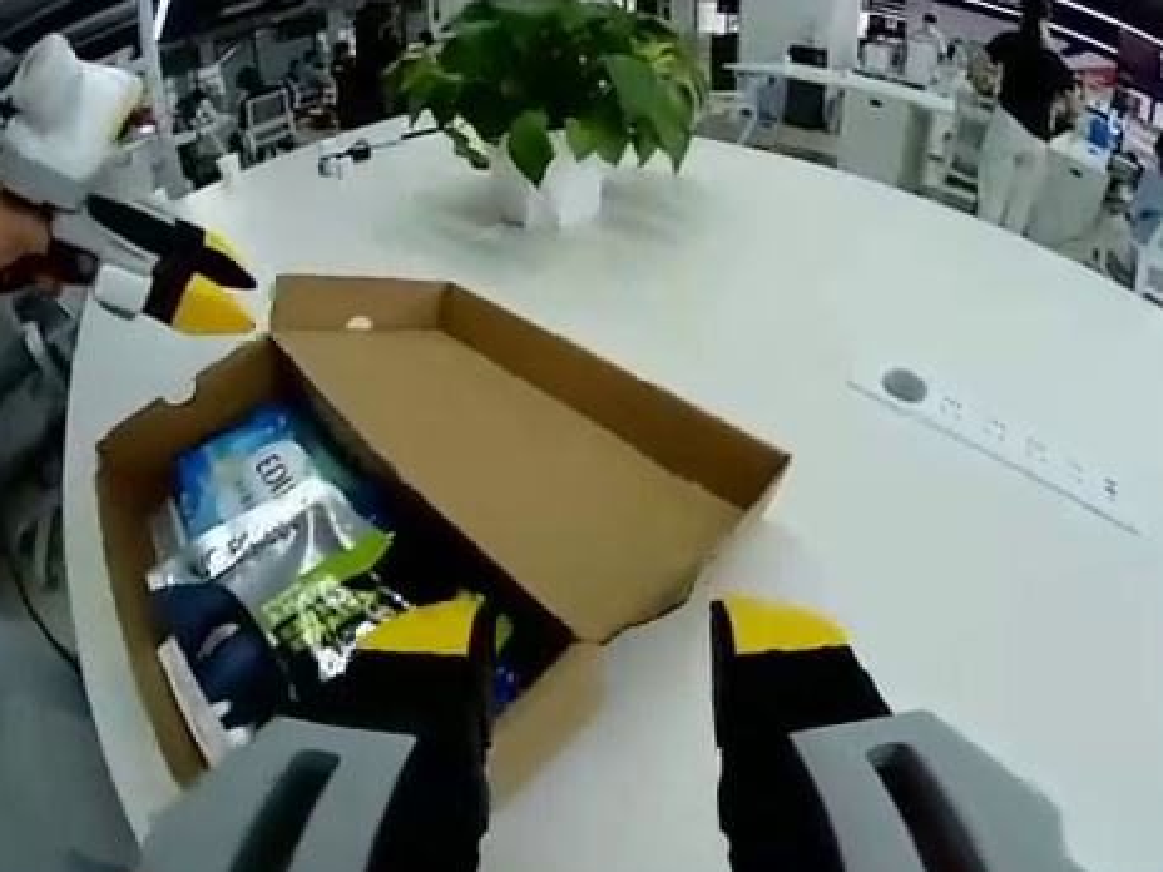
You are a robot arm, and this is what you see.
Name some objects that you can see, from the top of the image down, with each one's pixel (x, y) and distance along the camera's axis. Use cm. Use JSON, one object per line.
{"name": "white office chair", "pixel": [266, 119], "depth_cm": 372.5}
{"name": "white office chair", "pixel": [953, 181], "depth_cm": 221.4}
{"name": "blue packet", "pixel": [256, 459], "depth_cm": 28.5}
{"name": "brown cardboard box", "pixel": [600, 492], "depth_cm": 25.4}
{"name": "silver snack bag", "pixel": [304, 562], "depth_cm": 20.6}

